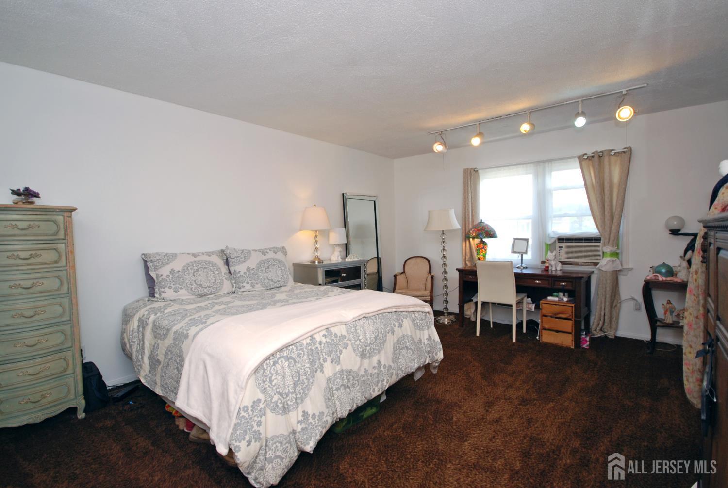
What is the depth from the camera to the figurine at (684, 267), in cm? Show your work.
Edge pixels: (689, 252), (686, 281)
True span parallel to the image plane ≈ 28.8 cm
Apparent span = √((689 − 686)² + (281 − 252)²) = 29 px
Focal length ≈ 300 px
Depth = focal length × true span / apparent span = 300 × 28.8 / 29 = 297.9 cm
